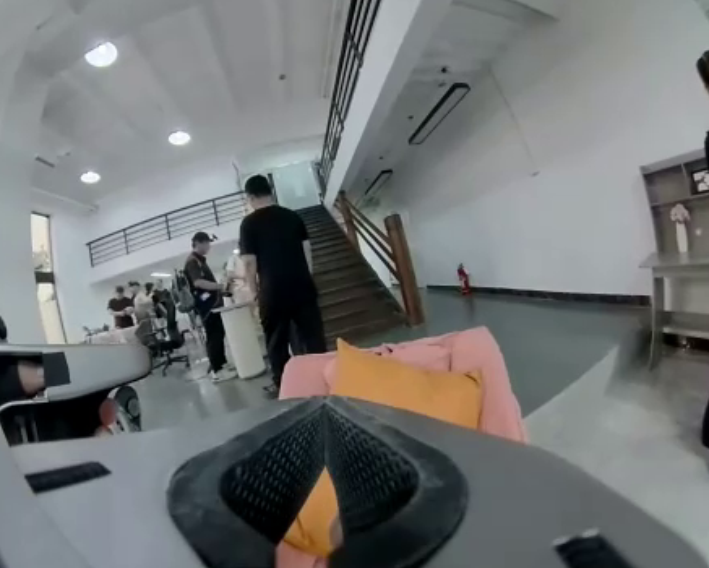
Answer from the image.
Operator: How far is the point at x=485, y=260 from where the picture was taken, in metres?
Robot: 3.067m
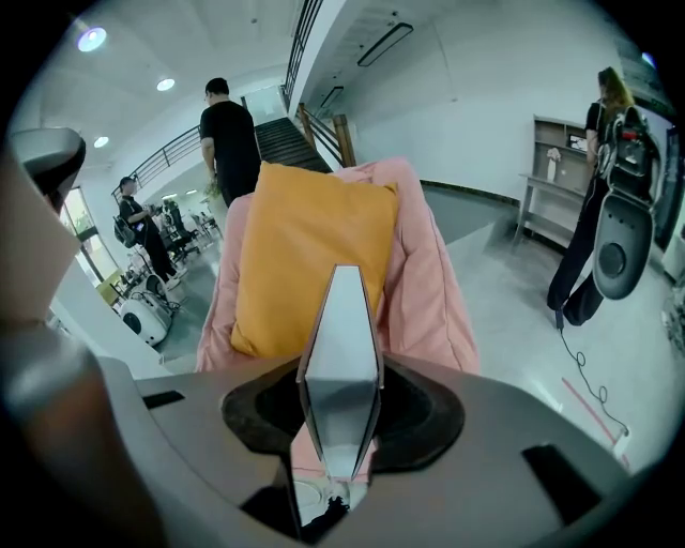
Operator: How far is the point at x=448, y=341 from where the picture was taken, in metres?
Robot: 0.228m
